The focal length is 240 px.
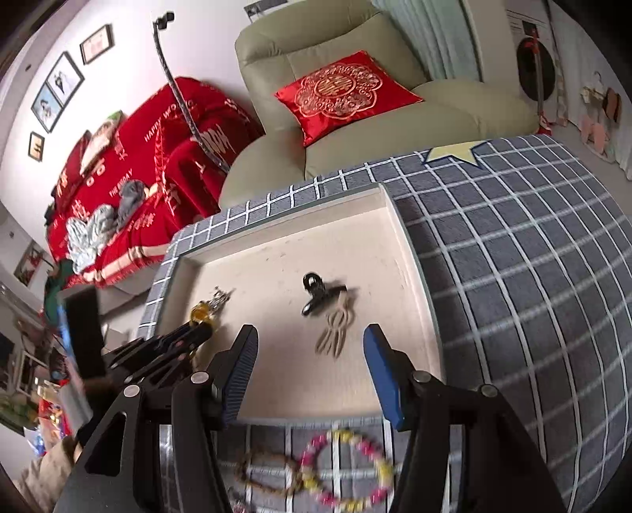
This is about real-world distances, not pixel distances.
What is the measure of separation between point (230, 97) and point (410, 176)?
1443 millimetres

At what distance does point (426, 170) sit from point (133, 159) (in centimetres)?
165.0

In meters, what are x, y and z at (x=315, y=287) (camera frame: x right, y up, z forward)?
(0.006, -0.015, 0.210)

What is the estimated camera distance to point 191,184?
0.732 m

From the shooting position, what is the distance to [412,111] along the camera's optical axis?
539mm

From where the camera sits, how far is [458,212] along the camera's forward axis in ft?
0.708

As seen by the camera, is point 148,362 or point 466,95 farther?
point 466,95

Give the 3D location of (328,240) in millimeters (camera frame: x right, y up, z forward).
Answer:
(20, 31, 260)

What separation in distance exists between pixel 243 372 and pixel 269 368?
11.8 centimetres

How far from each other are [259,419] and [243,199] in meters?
0.498

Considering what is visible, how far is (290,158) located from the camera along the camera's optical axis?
62.0 centimetres

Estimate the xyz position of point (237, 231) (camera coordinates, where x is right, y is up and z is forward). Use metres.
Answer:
(-0.088, 0.047, 0.290)

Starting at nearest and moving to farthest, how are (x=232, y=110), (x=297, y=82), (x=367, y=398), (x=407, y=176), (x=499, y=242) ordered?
(x=367, y=398)
(x=499, y=242)
(x=407, y=176)
(x=297, y=82)
(x=232, y=110)

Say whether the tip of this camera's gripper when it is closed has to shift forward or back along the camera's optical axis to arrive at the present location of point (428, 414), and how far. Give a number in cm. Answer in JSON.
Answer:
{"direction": "back", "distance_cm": 7.3}

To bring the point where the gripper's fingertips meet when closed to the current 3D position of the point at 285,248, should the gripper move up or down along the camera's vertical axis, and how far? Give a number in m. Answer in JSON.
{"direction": "up", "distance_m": 0.061}

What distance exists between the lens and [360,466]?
0.421 feet

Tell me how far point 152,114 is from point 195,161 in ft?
2.733

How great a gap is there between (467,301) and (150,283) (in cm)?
141.5

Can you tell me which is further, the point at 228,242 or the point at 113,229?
the point at 113,229

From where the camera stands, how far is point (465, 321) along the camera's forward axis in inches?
6.22

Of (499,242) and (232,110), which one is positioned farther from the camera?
(232,110)

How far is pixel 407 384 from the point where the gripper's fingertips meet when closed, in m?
0.065

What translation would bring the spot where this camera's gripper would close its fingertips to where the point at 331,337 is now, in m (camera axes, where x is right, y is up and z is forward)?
(0.017, -0.020, 0.064)

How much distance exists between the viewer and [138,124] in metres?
1.014

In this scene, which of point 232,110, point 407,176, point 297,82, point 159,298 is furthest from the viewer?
point 232,110

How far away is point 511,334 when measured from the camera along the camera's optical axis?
0.134 meters

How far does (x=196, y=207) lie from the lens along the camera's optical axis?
79.5cm
